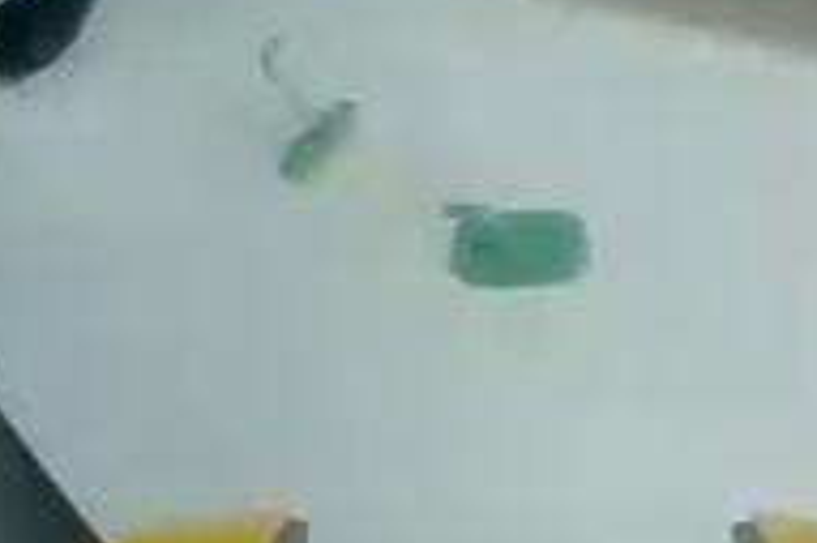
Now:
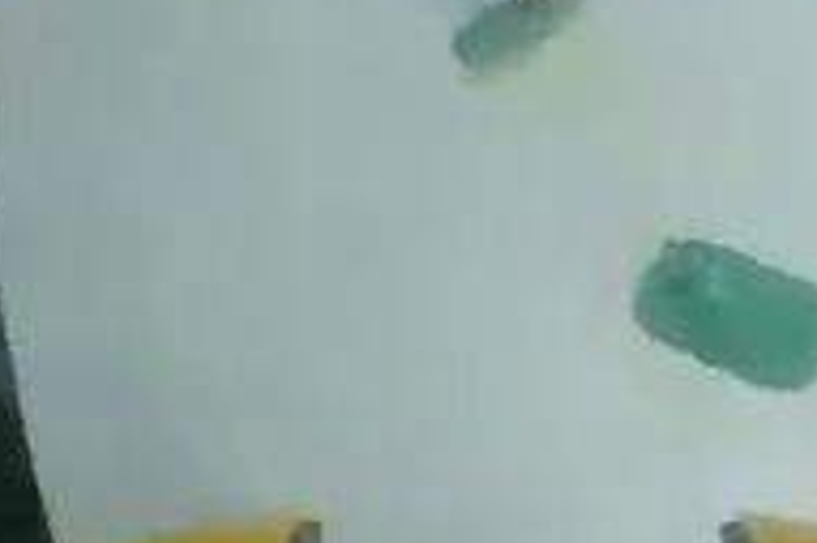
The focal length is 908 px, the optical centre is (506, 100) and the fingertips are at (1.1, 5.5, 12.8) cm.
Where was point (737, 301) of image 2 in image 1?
[514, 235]
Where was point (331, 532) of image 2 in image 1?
[313, 532]
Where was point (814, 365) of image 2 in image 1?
[580, 260]
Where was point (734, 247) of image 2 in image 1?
[509, 215]
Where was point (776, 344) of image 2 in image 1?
[551, 256]
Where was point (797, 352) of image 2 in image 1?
[566, 256]
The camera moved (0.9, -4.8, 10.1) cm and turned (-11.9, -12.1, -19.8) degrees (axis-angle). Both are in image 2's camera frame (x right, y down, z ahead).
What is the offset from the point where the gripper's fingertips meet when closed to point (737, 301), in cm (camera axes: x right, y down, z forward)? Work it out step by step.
Match in image 1: (514, 235)
Lens distortion: small
Corrected for the turn = (514, 235) rotated by (11.9, 12.1, 19.8) degrees = (690, 77)
Disparity in y = 77 - 301 = -224 px
Pixels from centre = 77 - 100 = -23 px
Depth = (focal length × move down - pixels from centre × move ahead) / disparity = (908 × (-4.8) - (-23) × 10.1) / (-224) = (-4358.4 - (-232.3)) / (-224) = -4126.1 / (-224) = 18.4 cm
Right of the camera ≈ 4.9 cm
Down from the camera ≈ 4.2 cm
Offset = (right, down, depth) - fingertips = (4.9, 4.2, 18.4) - (1.1, 5.5, 12.8) = (3.8, -1.3, 5.6) cm
Between the fingers? no
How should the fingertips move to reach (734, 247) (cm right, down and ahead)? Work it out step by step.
Match in image 1: (509, 215)
Lens distortion: small
Corrected for the turn = (509, 215) rotated by (11.9, 12.1, 19.8) degrees = (693, 57)
Disparity in y = 57 - 247 = -190 px
Pixels from centre = 57 - 100 = -43 px
Depth = (focal length × move down - pixels from centre × move ahead) / disparity = (908 × (-4.8) - (-43) × 10.1) / (-190) = (-4358.4 - (-434.3)) / (-190) = -3924.1 / (-190) = 20.7 cm
Right of the camera ≈ 5.4 cm
Down from the camera ≈ 3.5 cm
Offset = (right, down, depth) - fingertips = (5.4, 3.5, 20.7) - (1.1, 5.5, 12.8) = (4.3, -2.0, 7.9) cm
Between the fingers? no
